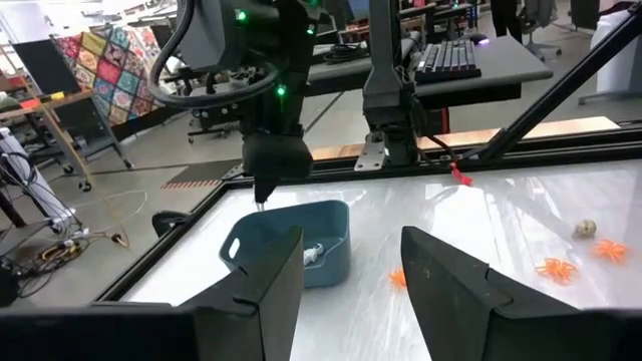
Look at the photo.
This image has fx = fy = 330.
Input: Distance and direction, both horizontal and vertical, from the gripper's aim to the orange spider @ column 558, row 269?
Output: right: 8.6 inches and down: 5.2 inches
Input: Is the blue-grey bin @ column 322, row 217 sitting left or right of the fingertips?
Output: left
Input: What's the remaining forward stroke to the blue-grey bin?
Output: 11.6 inches
